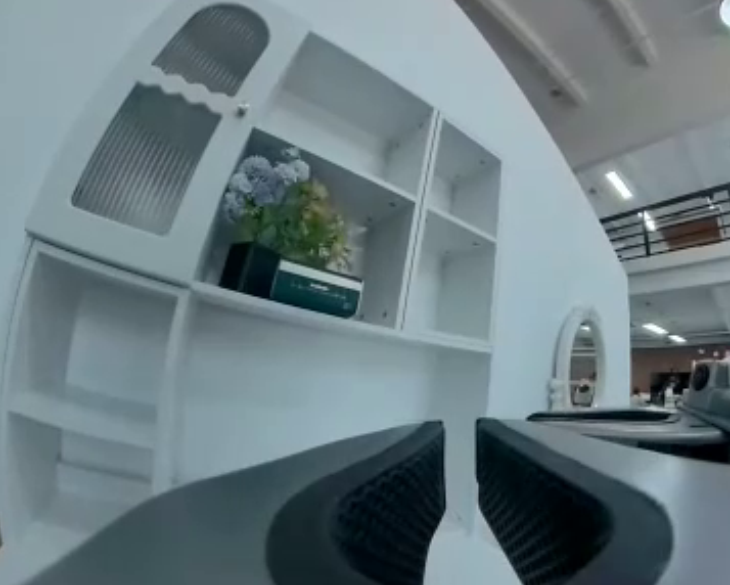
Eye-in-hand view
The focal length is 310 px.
Q1. I'm checking: the point at (587, 256) further than 90 cm from the camera?
(A) Yes
(B) No
A1. A

Q2. Judging from the image, how far is the point at (579, 373) from the point at (242, 262)?
(A) 93 cm
(B) 164 cm
(C) 289 cm
A2. B

Q3. Distance of the point at (565, 393) from the lens?
(A) 67 cm
(B) 121 cm
A3. B

Q4. What depth does the camera see the point at (197, 99) at?
(A) 101 cm
(B) 51 cm
A4. B

Q5. distance from camera to the point at (309, 131)?
(A) 87 cm
(B) 149 cm
(C) 256 cm
A5. A

Q6. Straight-line distance, the point at (309, 131) to the point at (587, 256)?
(A) 175 cm
(B) 84 cm
A6. A

Q7. which one closer to camera, the point at (579, 146) or the point at (579, 373)?
(A) the point at (579, 373)
(B) the point at (579, 146)
A7. A

